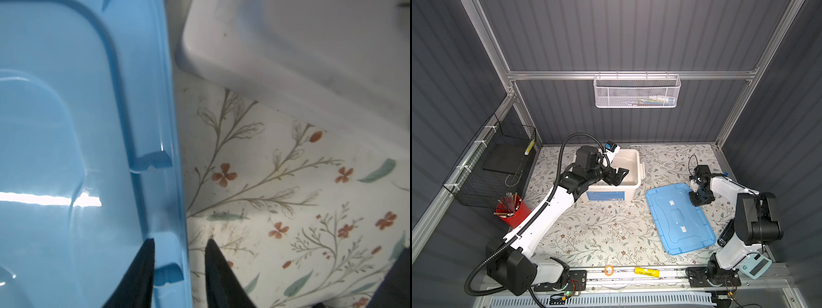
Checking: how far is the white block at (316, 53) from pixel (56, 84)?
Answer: 4.8 in.
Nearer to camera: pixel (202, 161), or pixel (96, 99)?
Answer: Pixel (96, 99).
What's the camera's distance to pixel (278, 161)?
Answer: 4.4 in.
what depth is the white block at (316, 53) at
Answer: 3.6 in.
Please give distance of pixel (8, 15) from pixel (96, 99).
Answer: 1.5 in.
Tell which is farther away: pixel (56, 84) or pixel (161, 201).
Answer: Pixel (161, 201).
